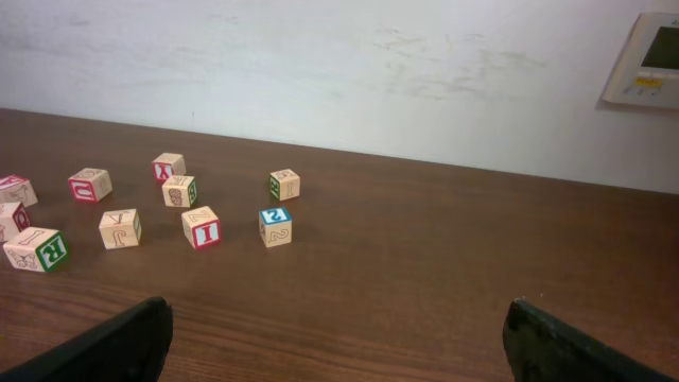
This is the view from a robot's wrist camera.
If the arm picks up objects in order from the right of the image to the left, which does it grab first, the red-faced cube near [202, 224] or the block near [36, 249]? Return JSON.

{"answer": "the red-faced cube"}

When pixel columns are numbered from the right, which object has the smaller column index, the block near [36, 249] or the red-faced cube near [202, 224]? Return JSON.

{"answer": "the red-faced cube"}

